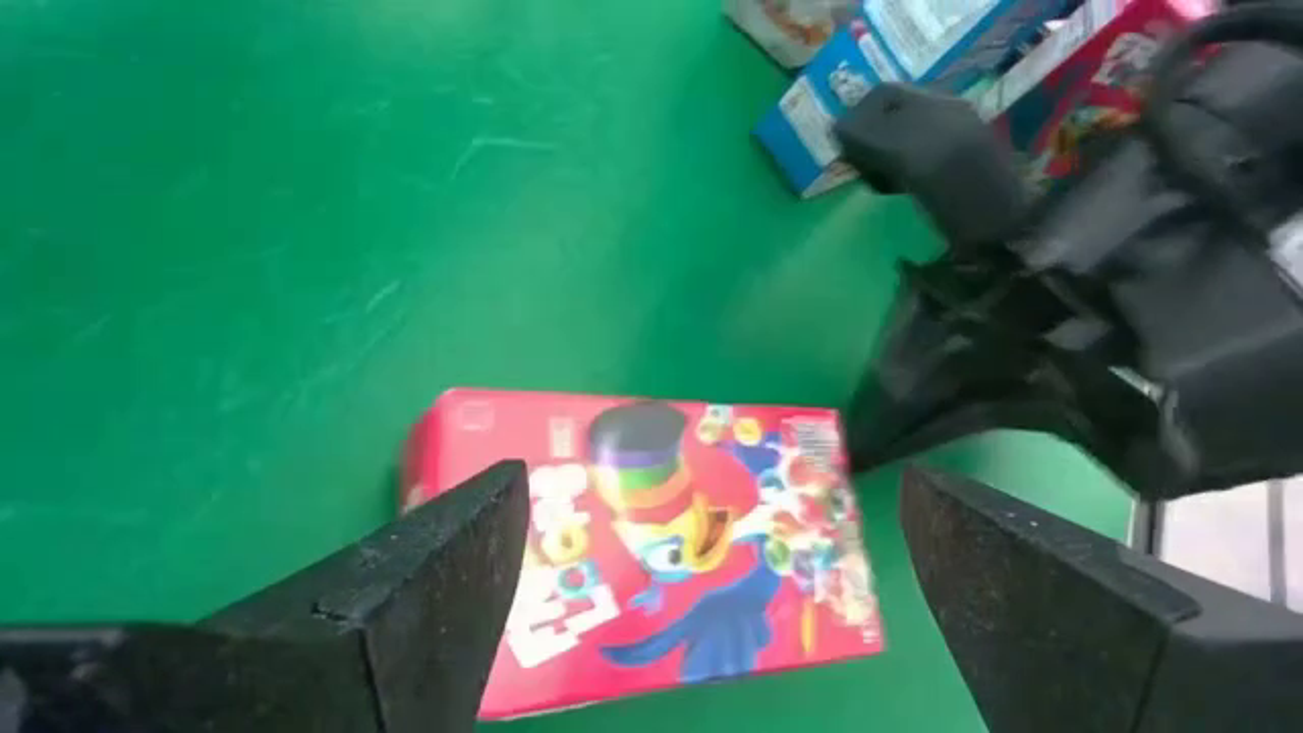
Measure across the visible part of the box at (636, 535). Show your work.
Actual size ≈ 6.9 cm
Edge pixels: (613, 397), (663, 686)
Size in pixels = √((663 − 613)² + (686 − 397)²) = 293 px
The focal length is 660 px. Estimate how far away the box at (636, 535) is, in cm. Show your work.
Distance from the camera = focal length × actual size / size in pixels = 660 × 6.9 / 293 = 15.5 cm
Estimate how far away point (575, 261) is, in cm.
23.9
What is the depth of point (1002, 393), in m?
0.23
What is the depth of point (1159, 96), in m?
0.20
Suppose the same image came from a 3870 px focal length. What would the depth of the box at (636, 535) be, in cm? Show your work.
Distance from the camera = focal length × actual size / size in pixels = 3870 × 6.9 / 293 = 91.1 cm
